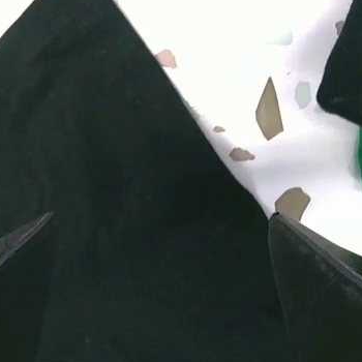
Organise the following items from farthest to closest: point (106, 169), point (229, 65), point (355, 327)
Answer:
point (106, 169) > point (229, 65) > point (355, 327)

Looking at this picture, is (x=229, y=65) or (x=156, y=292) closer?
(x=229, y=65)

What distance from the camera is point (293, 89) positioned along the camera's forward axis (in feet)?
0.591

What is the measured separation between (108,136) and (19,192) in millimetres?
60

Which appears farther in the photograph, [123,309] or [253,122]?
[123,309]

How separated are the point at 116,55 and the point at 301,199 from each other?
11.0 cm

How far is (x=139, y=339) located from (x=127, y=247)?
0.052 metres

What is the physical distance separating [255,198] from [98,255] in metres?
0.087

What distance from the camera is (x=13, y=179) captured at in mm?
214

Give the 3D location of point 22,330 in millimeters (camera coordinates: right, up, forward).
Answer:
(-44, -41, 111)

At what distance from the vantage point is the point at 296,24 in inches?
6.86

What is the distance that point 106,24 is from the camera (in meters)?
0.188

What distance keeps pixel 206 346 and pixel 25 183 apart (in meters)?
0.128

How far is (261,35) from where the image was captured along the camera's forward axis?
17.8 centimetres

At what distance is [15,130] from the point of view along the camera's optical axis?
0.208m

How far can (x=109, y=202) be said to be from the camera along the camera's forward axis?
20.7 centimetres

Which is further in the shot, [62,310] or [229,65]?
[62,310]

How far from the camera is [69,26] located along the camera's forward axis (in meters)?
0.191

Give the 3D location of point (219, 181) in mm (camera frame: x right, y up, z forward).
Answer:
(18, 0, 195)

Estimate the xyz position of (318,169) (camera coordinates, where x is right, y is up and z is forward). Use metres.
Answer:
(0.062, 0.005, 0.186)

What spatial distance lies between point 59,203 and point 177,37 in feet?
0.338

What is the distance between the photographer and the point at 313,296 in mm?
105

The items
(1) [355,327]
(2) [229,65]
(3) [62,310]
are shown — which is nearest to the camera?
(1) [355,327]
